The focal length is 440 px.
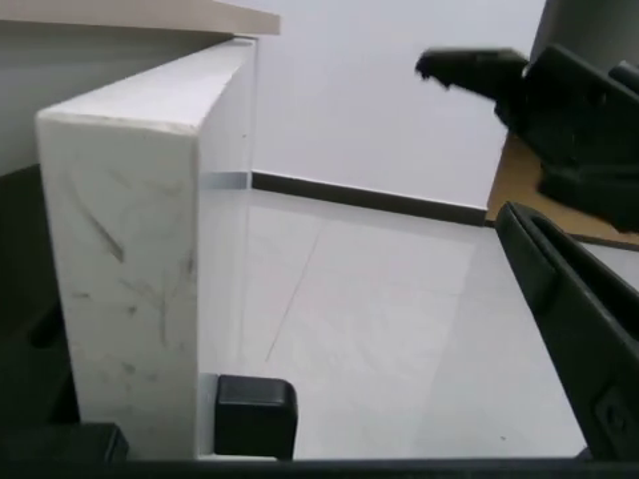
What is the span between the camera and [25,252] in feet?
0.643

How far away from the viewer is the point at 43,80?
190mm

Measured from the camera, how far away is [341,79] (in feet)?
4.599

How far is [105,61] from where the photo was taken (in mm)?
232

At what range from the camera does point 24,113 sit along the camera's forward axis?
18.4cm

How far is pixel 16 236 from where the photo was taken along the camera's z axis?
7.43 inches

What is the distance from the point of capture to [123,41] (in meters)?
0.241

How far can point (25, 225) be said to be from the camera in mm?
194
